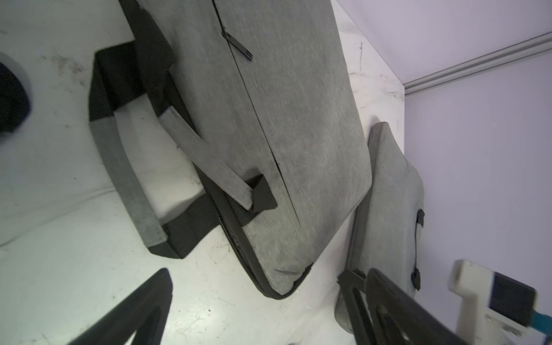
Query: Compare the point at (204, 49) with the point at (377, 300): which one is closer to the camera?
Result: point at (377, 300)
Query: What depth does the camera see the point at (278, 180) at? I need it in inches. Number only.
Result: 8
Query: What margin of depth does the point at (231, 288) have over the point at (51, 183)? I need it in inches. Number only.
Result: 3
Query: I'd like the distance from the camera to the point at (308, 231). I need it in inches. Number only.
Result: 10
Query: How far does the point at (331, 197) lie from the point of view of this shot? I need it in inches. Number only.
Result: 11
